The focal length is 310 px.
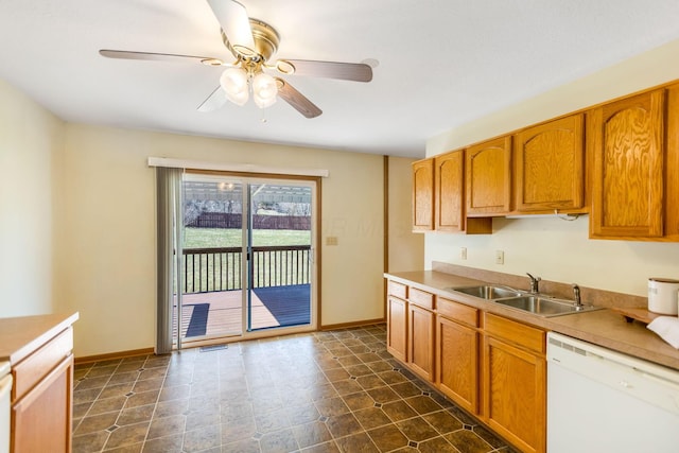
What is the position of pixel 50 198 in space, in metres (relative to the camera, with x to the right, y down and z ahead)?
(-2.63, -0.25, 2.81)

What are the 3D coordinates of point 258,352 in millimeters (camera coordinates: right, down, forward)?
(-904, 1406, 3438)

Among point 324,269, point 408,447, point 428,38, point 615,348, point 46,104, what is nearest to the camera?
point 615,348

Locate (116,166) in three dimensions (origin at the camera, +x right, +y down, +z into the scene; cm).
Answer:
(-235, -64, 324)

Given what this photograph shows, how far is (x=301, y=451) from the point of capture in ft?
6.40

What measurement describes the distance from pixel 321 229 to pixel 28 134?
114 inches

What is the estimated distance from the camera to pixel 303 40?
1.69 metres

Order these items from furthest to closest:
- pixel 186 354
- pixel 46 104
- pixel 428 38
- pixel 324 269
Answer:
1. pixel 324 269
2. pixel 186 354
3. pixel 46 104
4. pixel 428 38

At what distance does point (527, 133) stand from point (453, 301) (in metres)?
1.32

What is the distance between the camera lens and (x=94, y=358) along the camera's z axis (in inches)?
126

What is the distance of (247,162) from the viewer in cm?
377

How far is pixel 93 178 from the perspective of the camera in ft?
10.4

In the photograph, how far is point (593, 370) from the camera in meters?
1.48

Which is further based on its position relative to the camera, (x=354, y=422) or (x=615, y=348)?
(x=354, y=422)

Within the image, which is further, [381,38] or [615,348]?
[381,38]

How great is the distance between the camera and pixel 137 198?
331 centimetres

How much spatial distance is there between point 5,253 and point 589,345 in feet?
12.0

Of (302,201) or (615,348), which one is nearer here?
(615,348)

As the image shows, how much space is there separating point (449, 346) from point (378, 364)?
40.0 inches

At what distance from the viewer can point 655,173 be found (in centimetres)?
150

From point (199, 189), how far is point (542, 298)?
3.54 m

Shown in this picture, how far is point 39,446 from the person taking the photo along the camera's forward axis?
51.9 inches

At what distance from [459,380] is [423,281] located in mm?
832
